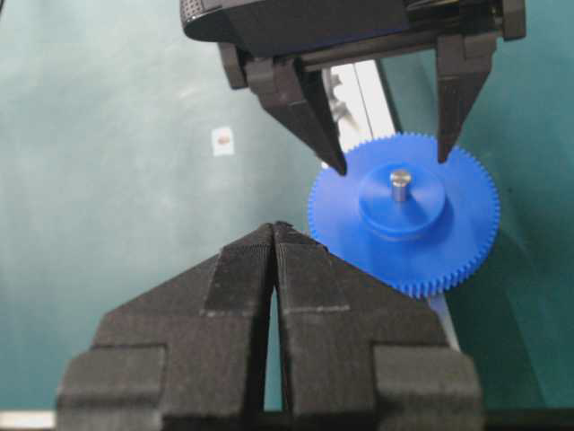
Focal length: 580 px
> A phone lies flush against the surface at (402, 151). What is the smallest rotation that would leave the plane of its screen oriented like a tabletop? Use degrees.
about 2 deg
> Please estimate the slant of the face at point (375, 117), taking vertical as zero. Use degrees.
about 82 deg
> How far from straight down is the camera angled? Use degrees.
about 35 deg
